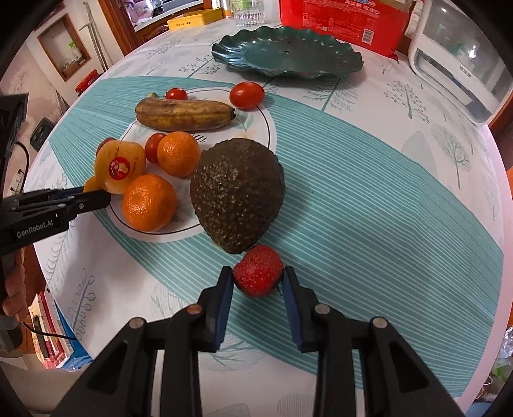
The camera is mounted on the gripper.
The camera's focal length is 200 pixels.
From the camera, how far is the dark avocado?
It's about 0.099 m away.
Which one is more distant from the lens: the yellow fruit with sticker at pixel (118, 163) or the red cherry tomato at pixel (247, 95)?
the red cherry tomato
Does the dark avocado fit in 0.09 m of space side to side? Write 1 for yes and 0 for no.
1
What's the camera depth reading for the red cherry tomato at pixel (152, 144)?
That's 0.157 m.
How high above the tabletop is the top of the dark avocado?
It reaches 0.057 m.
